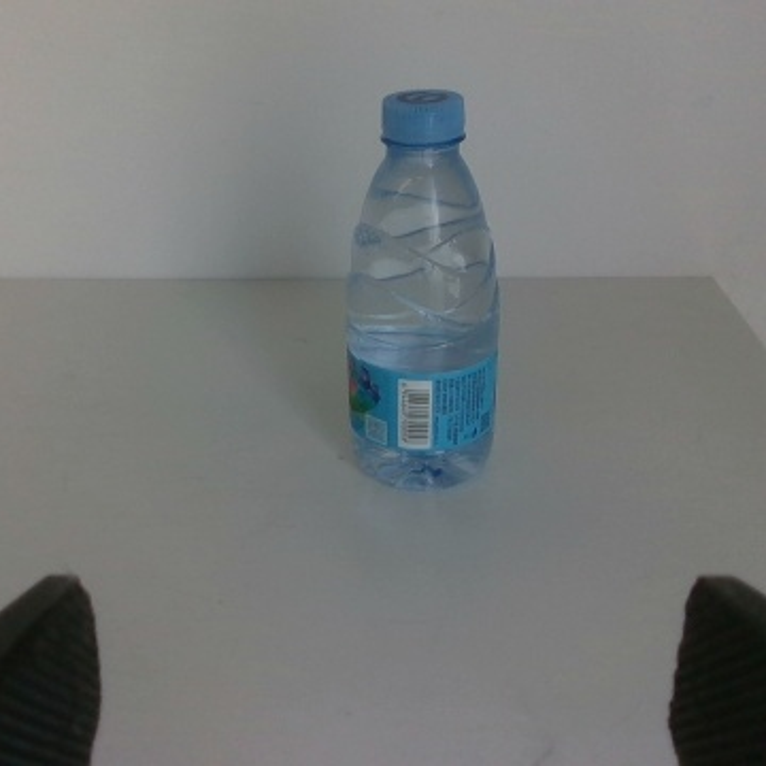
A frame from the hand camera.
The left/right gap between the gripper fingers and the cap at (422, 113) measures 0.9 in right.
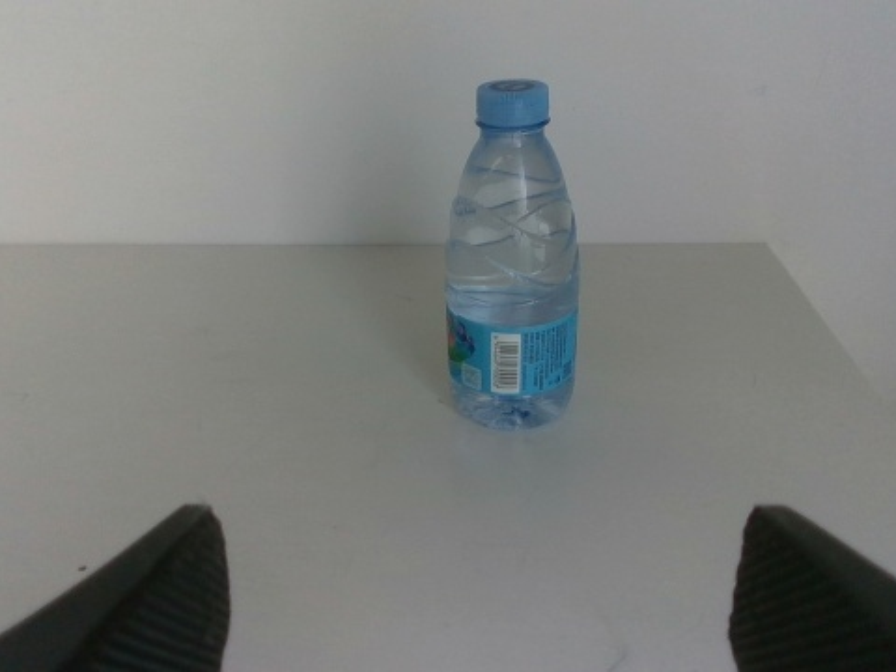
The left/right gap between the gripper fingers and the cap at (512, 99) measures 0.9 in right.
